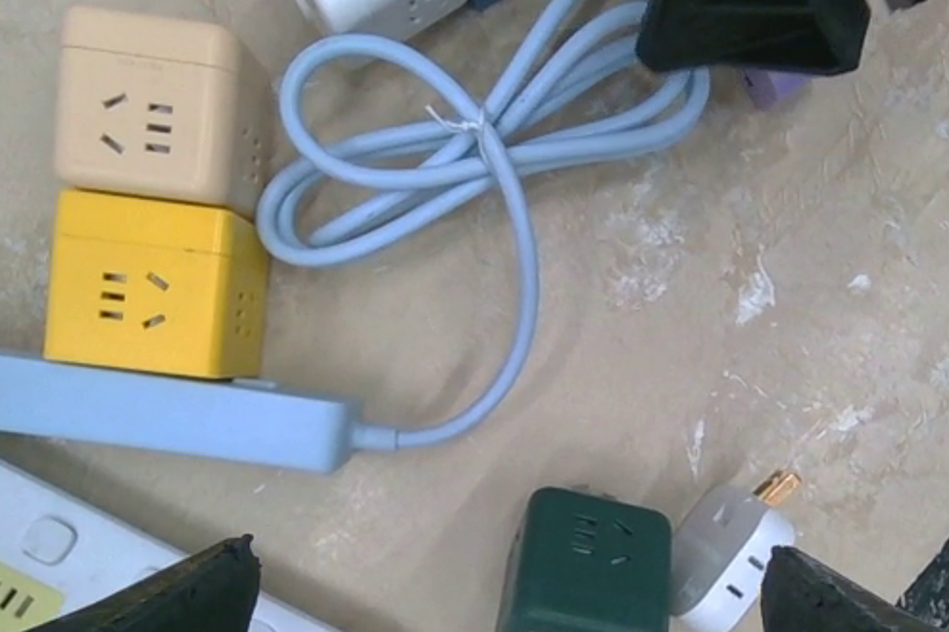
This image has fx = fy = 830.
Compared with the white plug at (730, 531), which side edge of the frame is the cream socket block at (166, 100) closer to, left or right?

left

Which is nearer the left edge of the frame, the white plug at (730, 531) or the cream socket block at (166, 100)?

the cream socket block

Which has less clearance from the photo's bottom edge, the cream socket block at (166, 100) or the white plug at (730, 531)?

the white plug

